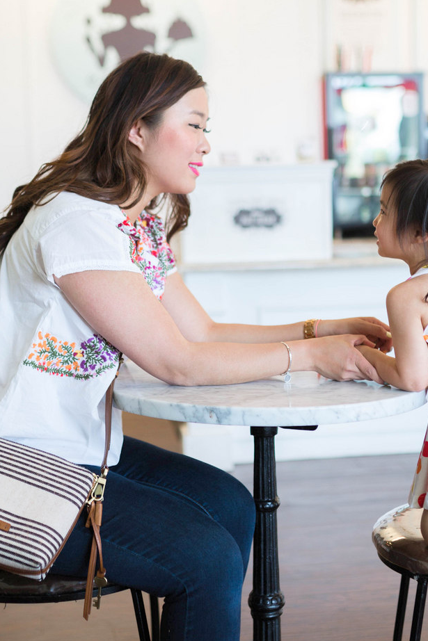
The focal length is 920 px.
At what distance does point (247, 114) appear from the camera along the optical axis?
18.9 ft

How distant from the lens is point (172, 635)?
147 cm

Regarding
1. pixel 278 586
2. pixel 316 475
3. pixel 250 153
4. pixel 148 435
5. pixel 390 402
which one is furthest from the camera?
pixel 250 153

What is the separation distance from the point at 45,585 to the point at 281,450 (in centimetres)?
265

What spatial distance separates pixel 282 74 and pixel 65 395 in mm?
4554

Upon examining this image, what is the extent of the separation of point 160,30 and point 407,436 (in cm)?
295

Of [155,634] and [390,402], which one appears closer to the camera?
[390,402]

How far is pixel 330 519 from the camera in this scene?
3.33m

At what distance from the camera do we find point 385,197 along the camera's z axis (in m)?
1.76

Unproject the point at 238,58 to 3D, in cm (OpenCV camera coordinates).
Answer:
(15, -163, 569)

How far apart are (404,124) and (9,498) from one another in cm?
537

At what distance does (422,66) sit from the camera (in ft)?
21.7

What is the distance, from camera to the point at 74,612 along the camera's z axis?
8.87ft

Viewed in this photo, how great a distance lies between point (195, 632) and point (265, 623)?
38cm

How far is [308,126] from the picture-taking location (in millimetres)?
5877

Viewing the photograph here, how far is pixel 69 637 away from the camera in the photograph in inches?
98.6

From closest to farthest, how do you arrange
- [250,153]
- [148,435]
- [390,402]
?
[390,402] → [148,435] → [250,153]

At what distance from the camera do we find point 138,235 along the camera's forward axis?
73.3 inches

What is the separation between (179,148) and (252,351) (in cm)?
41

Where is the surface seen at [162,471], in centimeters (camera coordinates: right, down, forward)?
(-10, 30, 183)

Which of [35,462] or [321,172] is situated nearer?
[35,462]

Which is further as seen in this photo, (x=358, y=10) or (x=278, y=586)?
(x=358, y=10)

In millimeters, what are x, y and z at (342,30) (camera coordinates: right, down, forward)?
(910, -2060, 6473)
